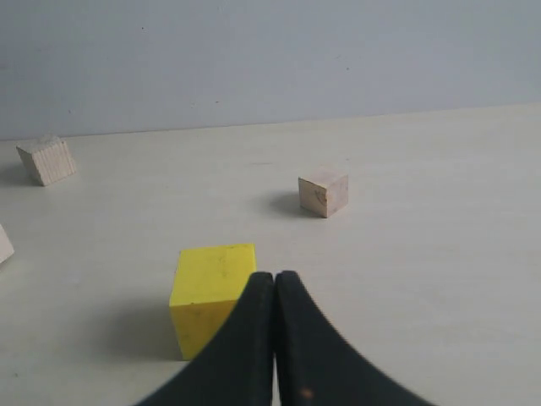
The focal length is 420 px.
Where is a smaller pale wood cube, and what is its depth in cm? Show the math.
Pixel: (322, 189)
Opposite edges: (323, 167), (323, 216)
Apparent size = 216 - 167 = 49 px
Actual size ~ 5.5 cm
Distance = focal length * actual size / apparent size = 420 * 5.5 / 49 = 47.1 cm
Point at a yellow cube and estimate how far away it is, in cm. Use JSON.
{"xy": [213, 274], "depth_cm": 31.1}
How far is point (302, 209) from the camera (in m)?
0.48
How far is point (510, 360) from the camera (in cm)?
29.7
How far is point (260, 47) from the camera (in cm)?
62.9
